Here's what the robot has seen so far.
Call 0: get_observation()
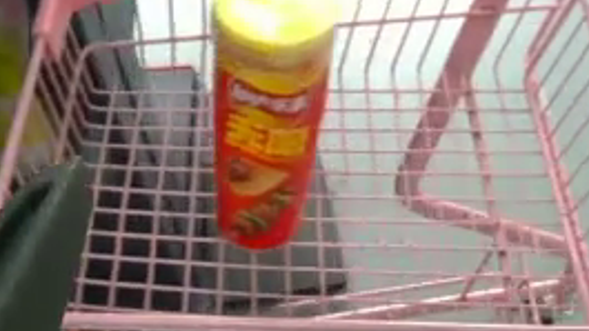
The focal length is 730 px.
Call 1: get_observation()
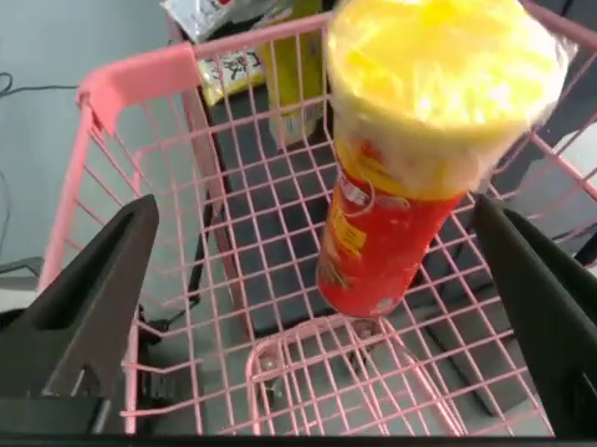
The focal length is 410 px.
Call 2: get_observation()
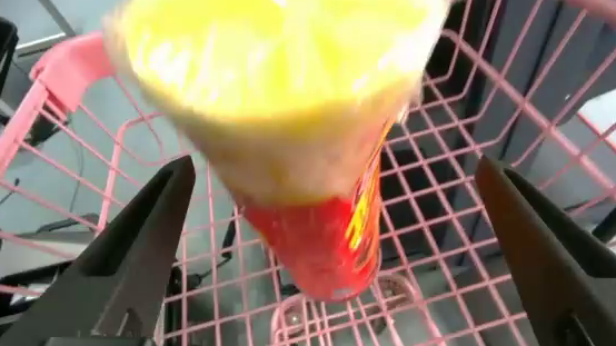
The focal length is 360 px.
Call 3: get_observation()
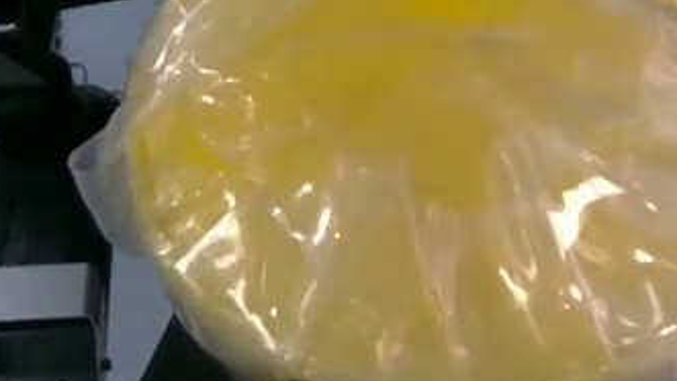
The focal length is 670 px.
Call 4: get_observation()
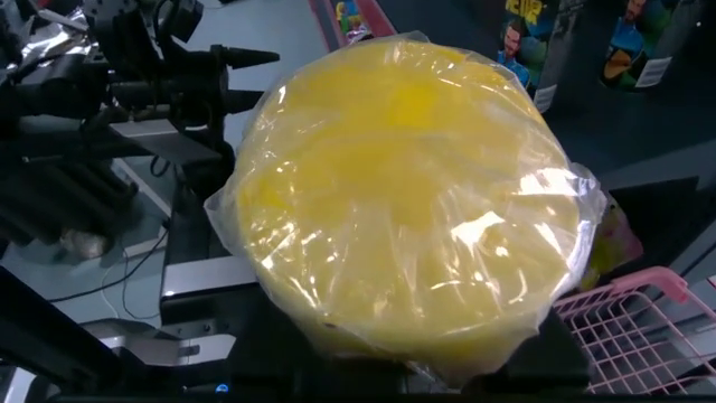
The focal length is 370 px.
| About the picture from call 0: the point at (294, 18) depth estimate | 15.2 inches |
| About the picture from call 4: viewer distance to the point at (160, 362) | 17.2 inches |
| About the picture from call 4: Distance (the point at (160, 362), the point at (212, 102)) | 12.8 inches |
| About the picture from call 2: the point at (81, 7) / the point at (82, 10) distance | 1.8 inches |
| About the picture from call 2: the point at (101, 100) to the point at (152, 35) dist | 65.2 inches |
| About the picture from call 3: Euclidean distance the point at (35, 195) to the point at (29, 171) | 1.1 inches |
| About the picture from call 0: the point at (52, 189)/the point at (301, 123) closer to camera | the point at (52, 189) |
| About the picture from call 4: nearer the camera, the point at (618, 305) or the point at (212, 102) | the point at (212, 102) |
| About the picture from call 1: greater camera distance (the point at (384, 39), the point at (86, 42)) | the point at (86, 42) |
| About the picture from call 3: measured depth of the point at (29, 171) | 23.2 inches |
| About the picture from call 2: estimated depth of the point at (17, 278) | 30.2 inches |
